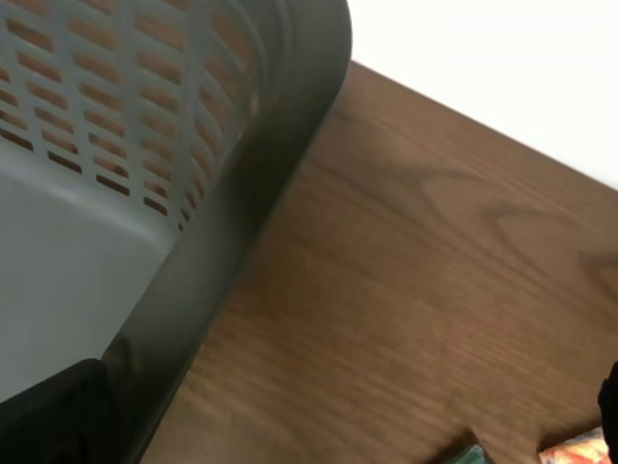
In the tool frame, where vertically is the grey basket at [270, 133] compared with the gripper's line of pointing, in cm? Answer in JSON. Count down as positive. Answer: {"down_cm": -3}
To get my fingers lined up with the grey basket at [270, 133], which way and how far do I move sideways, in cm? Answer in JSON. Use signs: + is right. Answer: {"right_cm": -2}
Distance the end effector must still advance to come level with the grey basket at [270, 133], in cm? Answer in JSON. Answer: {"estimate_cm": 7}
